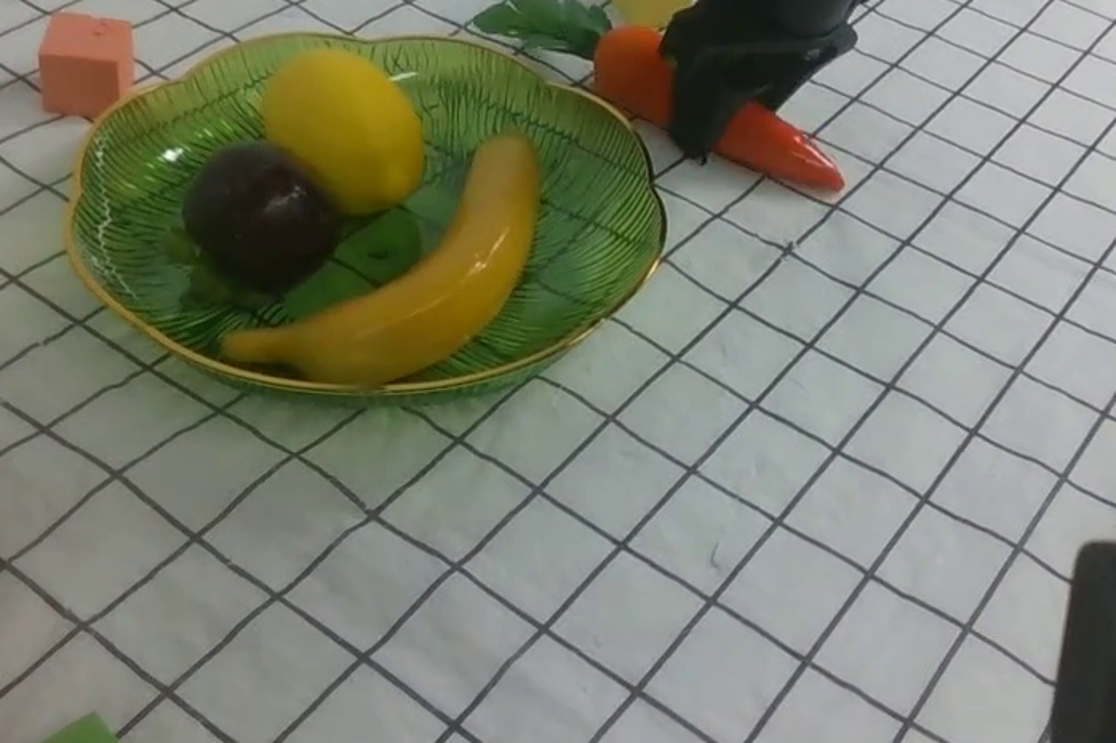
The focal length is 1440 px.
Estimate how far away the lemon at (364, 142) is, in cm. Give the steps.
Physical size ≈ 7.8 cm
Edge pixels: (285, 65), (413, 190)
Size in pixels = √((413 − 285)² + (190 − 65)²) = 179 px
Depth = focal length × physical size / size in pixels = 1440 × 7.8 / 179 = 62.7 cm
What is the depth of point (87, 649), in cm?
48.7
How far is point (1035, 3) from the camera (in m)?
0.94
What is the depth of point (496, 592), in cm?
52.4
